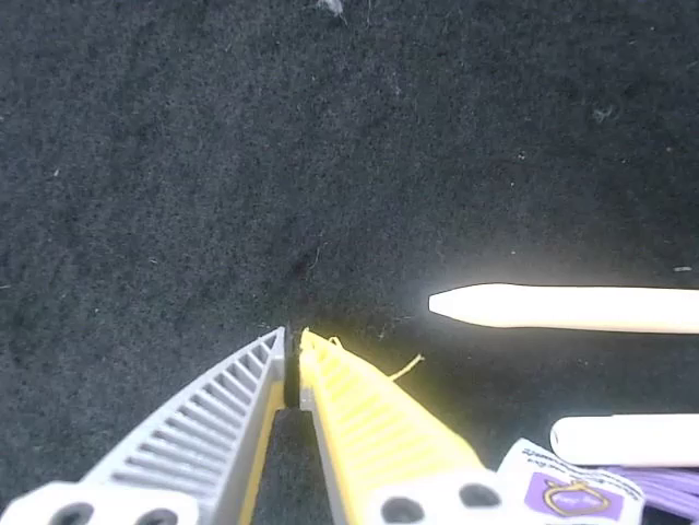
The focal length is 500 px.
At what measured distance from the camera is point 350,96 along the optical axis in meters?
0.151

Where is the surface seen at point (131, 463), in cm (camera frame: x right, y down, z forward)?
(-3.5, 3.5, 8.4)

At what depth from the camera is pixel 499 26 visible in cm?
14.9

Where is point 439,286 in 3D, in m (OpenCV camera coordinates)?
(0.030, 0.009, 0.145)

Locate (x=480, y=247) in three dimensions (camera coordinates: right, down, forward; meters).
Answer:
(0.042, -0.002, 0.144)

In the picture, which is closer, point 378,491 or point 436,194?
point 378,491

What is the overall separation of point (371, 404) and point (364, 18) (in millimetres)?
116

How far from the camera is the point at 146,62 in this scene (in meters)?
0.158

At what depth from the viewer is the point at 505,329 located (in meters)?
0.142

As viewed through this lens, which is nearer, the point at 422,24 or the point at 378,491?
the point at 378,491

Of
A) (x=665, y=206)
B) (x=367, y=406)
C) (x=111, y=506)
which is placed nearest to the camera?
(x=111, y=506)

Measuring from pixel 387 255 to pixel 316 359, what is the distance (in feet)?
0.137

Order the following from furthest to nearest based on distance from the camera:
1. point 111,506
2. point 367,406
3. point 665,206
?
point 665,206, point 367,406, point 111,506

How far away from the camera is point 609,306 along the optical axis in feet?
0.442

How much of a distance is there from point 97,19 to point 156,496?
0.152 metres

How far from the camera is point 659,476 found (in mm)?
133

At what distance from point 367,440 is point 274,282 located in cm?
6.8

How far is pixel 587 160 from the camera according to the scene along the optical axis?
14.4 centimetres

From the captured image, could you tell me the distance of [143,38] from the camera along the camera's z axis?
0.522ft

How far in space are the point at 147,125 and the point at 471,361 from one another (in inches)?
4.80

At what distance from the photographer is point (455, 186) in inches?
5.77

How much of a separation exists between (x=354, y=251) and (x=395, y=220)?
15mm

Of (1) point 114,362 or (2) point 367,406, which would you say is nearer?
(2) point 367,406
